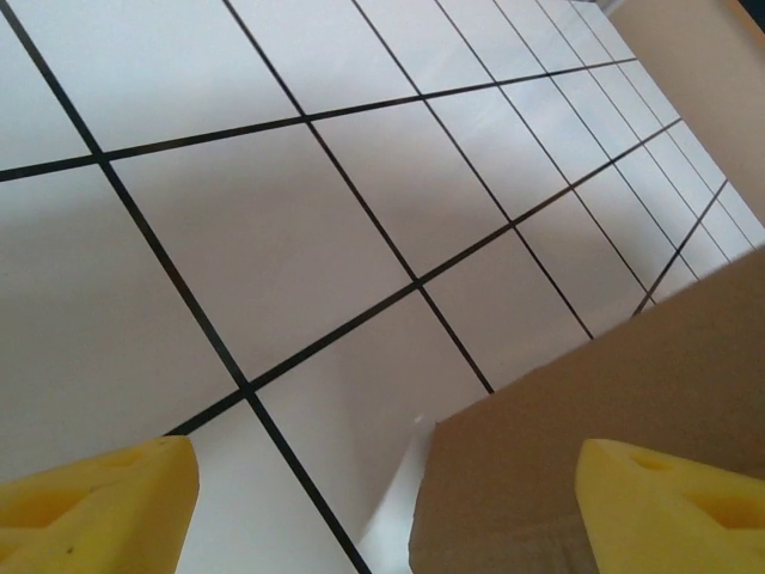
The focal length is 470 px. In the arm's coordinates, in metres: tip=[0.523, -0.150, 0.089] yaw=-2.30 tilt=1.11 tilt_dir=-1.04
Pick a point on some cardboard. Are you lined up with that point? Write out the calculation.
Cardboard: pixel (671, 383)
Going straight down, the gripper lands at: (259, 507)
Gap right in the picture ≈ 0.068 m
Gap up in the picture ≈ 0.022 m
Picture right, in the arm's axes = (cos(yaw), sin(yaw)) = (cos(-2.30), sin(-2.30)) = (-0.666, -0.746)
Picture up, in the arm's axes = (-sin(yaw), cos(yaw)) = (0.746, -0.666)
Move = gap right · picture right + gap up · picture up = 0.068 · (-0.666, -0.746) + 0.022 · (0.746, -0.666) = (-0.029, -0.065) m
Target = tip + move = (0.523, -0.150) + (-0.029, -0.065) = (0.494, -0.215) m
Length of the move = √((-0.029)² + (-0.065)²) = 0.071 m
Lined up (within 0.02 m)? 0.071 ≥ 0.02, so no
